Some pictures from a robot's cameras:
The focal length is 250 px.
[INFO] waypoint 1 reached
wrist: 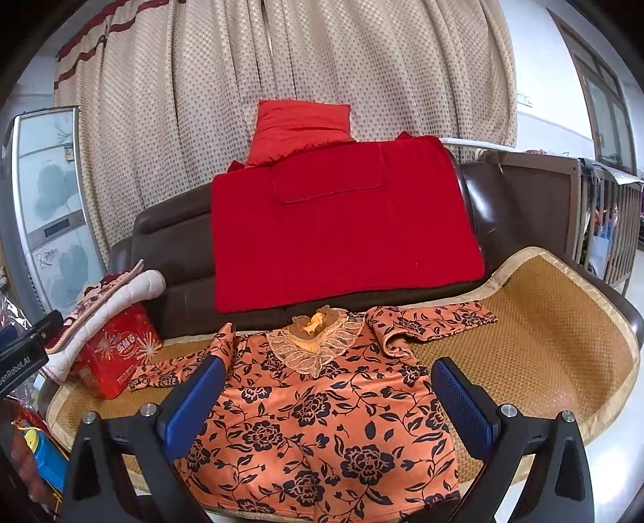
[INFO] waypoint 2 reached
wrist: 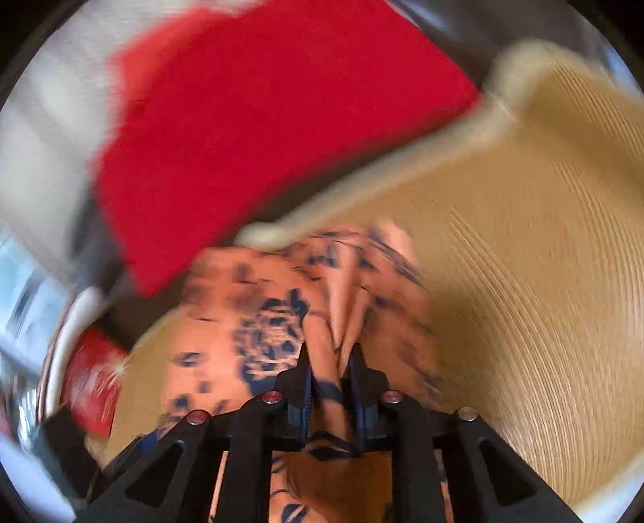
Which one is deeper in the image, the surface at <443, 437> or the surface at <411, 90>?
The surface at <411, 90>, by depth.
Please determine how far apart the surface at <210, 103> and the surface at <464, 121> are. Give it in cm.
Roughly 45.0 cm in a straight line.
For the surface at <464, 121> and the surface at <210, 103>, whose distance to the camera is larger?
The farther one is the surface at <210, 103>.
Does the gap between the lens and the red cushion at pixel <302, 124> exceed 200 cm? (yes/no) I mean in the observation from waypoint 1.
No.
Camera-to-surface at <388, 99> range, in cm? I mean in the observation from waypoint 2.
It's 31.1 cm away.
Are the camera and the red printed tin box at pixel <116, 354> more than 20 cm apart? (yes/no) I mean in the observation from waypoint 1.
Yes.
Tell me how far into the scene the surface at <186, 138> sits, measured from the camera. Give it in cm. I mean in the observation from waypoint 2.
The surface at <186, 138> sits about 37.0 cm away.
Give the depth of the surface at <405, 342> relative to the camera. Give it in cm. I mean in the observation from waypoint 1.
Close to 47.8 cm.
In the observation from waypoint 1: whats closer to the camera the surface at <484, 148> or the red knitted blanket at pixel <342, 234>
The red knitted blanket at pixel <342, 234> is closer to the camera.
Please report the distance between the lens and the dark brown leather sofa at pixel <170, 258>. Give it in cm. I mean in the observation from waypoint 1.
Estimated at 81.5 cm.
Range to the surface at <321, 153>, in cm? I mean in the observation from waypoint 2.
About 36.1 cm from the camera.
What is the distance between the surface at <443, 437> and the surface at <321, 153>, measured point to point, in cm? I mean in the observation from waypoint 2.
Somewhere around 39.7 cm.
